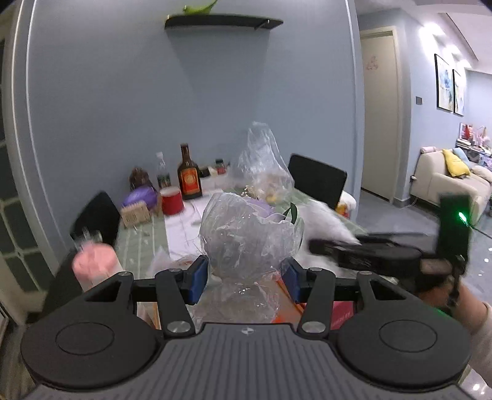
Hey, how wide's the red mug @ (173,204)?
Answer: ~81 mm
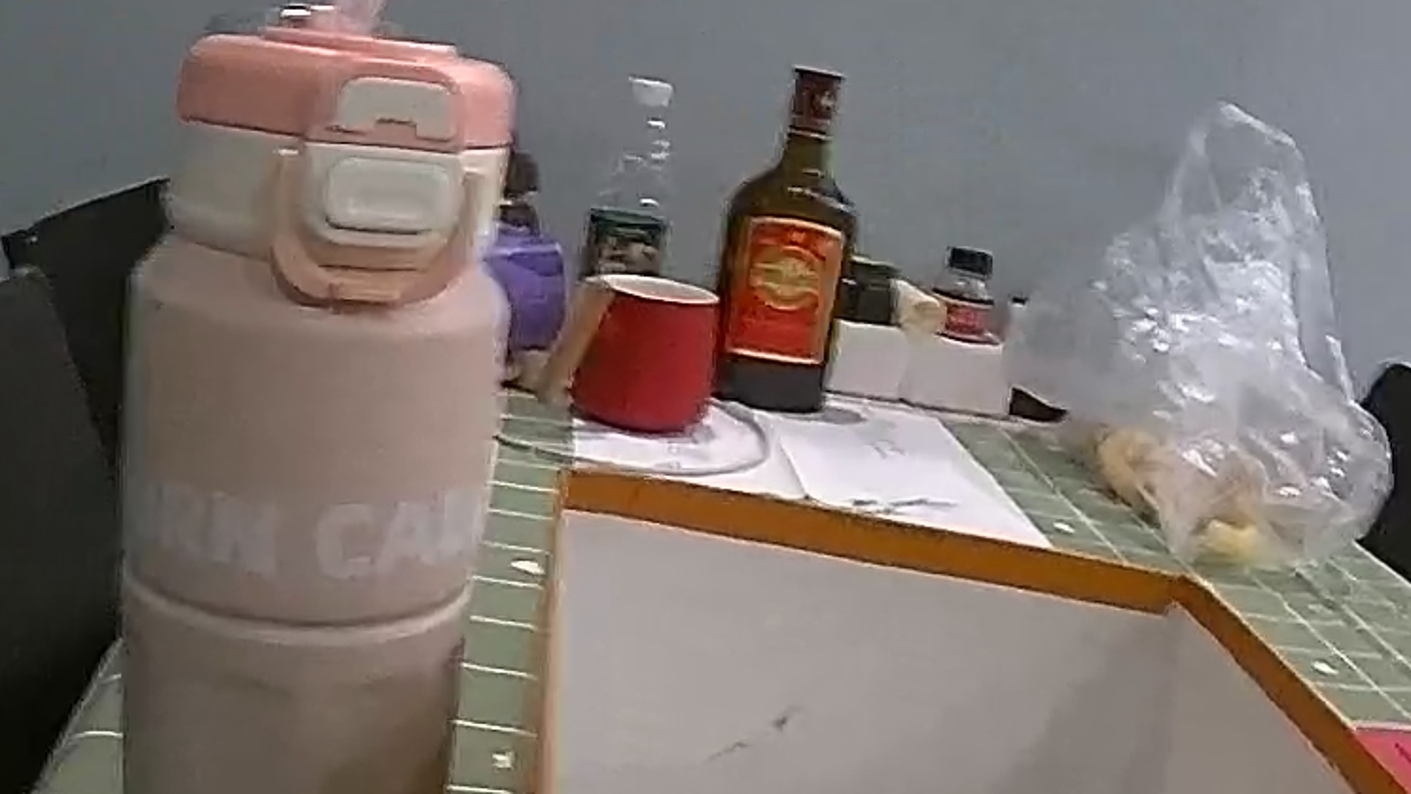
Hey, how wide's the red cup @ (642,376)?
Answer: ~86 mm
